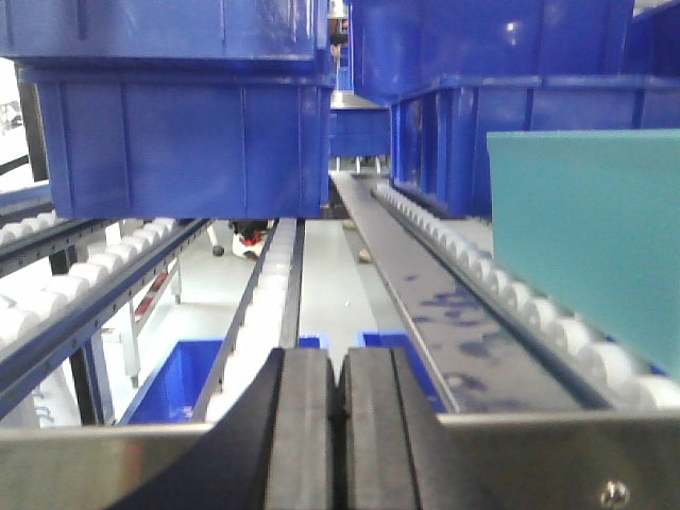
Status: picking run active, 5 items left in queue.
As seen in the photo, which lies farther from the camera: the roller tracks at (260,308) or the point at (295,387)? roller tracks at (260,308)
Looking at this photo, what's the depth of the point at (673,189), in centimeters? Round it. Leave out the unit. 24
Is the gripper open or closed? It looks closed.
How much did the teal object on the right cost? Can't tell from the photo.
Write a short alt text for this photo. A robot gripper faces a rack of white roller tracks holding blue plastic bins.
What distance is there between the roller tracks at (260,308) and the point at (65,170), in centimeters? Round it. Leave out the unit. 37
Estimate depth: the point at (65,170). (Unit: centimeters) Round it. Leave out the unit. 61
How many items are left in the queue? 5 items.
